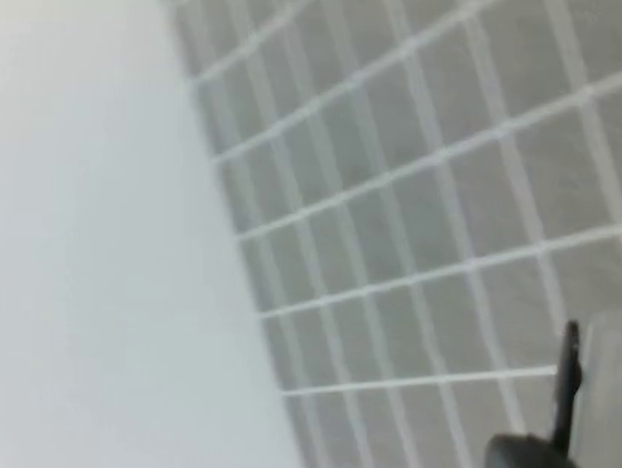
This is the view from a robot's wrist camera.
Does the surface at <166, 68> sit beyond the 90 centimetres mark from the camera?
no
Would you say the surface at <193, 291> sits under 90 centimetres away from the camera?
yes
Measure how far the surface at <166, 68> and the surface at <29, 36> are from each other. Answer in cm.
~6.7 centimetres
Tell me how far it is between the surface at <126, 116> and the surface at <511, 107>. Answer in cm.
~18.5 centimetres
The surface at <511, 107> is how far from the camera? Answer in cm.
~32.0 centimetres
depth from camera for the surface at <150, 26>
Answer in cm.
~43.7 centimetres
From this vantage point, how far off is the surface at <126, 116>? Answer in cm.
~42.2 centimetres
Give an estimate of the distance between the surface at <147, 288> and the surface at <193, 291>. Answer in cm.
~2.4 centimetres
